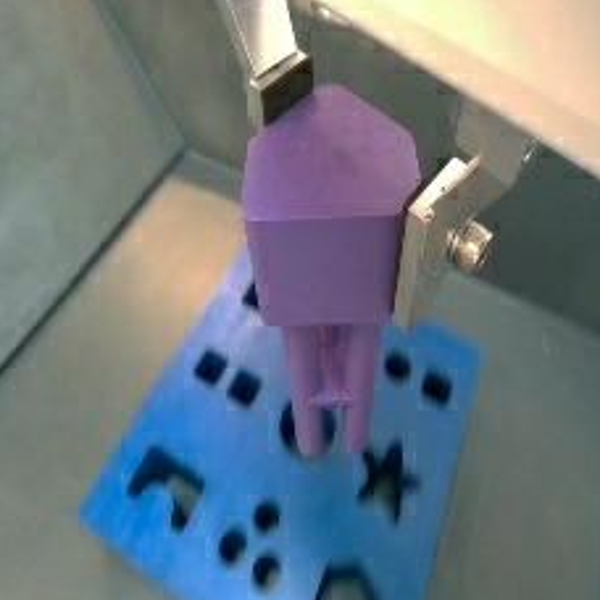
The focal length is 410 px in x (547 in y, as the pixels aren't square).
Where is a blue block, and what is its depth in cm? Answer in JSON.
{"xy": [209, 493], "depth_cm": 28.7}
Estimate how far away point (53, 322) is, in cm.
41.1
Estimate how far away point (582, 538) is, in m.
0.322
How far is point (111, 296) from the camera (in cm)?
42.6
